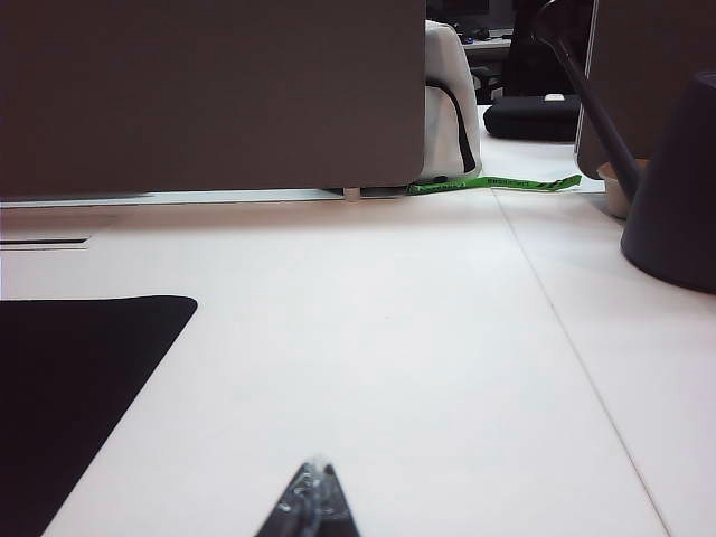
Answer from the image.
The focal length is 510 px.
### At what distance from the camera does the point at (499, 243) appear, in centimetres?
approx. 56 cm

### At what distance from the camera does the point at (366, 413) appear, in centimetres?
approx. 34 cm

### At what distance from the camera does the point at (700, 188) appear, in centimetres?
approx. 43 cm

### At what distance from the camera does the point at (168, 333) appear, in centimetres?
approx. 43 cm

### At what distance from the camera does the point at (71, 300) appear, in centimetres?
approx. 49 cm

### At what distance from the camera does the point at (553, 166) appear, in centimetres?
approx. 81 cm

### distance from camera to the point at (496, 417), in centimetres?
approx. 33 cm

